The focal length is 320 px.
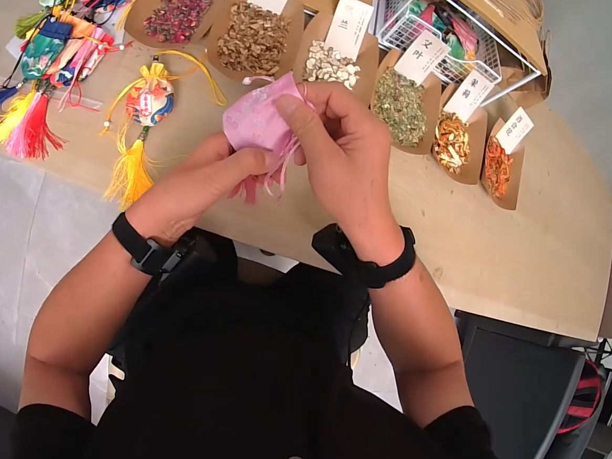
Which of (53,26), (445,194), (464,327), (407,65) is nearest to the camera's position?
(53,26)

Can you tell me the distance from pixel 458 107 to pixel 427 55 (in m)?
0.121

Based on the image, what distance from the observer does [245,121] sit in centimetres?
26.8

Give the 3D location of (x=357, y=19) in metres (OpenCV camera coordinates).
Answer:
(0.091, -0.324, 0.425)

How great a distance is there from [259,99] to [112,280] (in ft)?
0.707

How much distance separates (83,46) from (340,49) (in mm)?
377

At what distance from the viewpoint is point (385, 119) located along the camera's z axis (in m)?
0.450

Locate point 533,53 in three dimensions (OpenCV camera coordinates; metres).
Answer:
(0.367, -0.258, 0.354)

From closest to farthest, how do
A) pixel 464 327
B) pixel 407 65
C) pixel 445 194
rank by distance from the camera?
pixel 407 65, pixel 445 194, pixel 464 327

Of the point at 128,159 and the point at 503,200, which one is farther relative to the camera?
the point at 503,200

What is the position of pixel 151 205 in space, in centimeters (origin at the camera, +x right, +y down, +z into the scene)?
(-13.9, -2.1, 26.8)

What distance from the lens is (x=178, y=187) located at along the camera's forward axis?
0.265 metres

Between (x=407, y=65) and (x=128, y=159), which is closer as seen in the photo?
(x=128, y=159)

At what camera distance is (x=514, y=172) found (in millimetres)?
560

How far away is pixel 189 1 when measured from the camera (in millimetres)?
364

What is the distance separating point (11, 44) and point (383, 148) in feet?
1.783

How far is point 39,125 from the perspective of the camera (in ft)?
0.988

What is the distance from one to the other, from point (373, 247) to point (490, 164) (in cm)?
41.6

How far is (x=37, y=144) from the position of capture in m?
0.304

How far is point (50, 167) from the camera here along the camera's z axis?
31.6 centimetres

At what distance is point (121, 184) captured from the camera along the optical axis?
1.134 ft

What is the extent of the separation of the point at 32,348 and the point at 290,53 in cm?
49.5

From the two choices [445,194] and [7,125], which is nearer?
[7,125]
